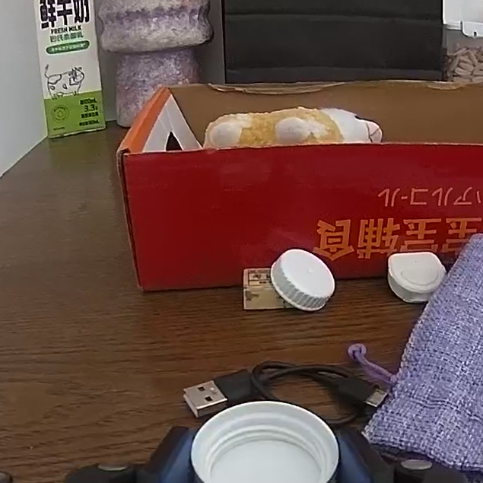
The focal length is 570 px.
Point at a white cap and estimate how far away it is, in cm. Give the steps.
Position in the image: (303, 278)
Edge pixels: (279, 256), (325, 302)
Span in pixels = sqrt((325 - 279)^2 + (302 - 256)^2) = 65 px
Real span: about 2.9 cm
Depth = focal length * real span / span in pixels = 570 * 2.9 / 65 = 25.4 cm
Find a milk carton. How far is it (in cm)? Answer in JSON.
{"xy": [71, 82], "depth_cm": 61.3}
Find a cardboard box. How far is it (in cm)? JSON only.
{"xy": [459, 168], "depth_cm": 25.5}
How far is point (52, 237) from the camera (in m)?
0.35
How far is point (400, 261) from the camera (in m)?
0.27
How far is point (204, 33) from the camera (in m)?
0.60
